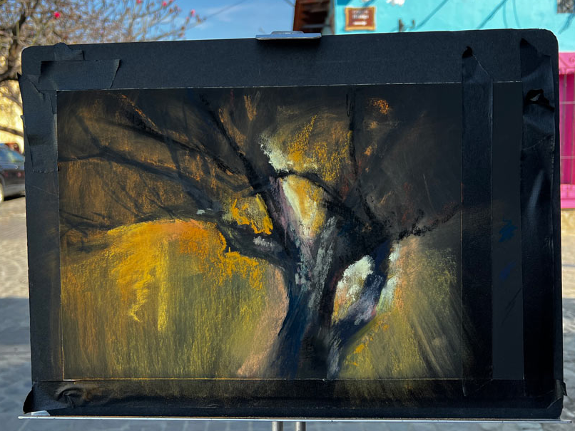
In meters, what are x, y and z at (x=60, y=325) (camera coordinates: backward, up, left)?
(-1.33, -0.27, 0.56)

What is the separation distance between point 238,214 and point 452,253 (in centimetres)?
52

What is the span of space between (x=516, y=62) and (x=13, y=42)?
550 inches

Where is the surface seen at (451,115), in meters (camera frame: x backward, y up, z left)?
(-1.28, 0.23, -0.38)

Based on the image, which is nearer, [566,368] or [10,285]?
[566,368]

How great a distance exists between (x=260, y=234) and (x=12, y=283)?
6.78 metres

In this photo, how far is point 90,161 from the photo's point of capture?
132 cm

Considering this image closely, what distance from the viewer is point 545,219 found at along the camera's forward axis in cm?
127

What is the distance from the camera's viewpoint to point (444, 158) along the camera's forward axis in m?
1.29

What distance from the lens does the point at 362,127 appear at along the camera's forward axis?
4.26 ft

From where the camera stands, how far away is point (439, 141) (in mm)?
1292

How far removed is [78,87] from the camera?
1.30 metres

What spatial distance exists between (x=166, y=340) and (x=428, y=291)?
65 cm

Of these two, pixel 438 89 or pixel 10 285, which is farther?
pixel 10 285

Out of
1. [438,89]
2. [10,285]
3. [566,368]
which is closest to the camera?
[438,89]

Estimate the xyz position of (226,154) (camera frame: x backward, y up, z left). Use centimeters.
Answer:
(-131, 15, 15)

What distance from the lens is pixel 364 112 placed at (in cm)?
129

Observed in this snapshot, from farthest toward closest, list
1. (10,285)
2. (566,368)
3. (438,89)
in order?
(10,285) > (566,368) > (438,89)

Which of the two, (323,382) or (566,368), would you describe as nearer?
(323,382)

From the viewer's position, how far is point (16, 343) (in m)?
4.83

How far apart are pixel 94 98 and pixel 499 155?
37.9 inches

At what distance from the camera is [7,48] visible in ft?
45.4

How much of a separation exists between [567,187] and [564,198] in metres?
0.35
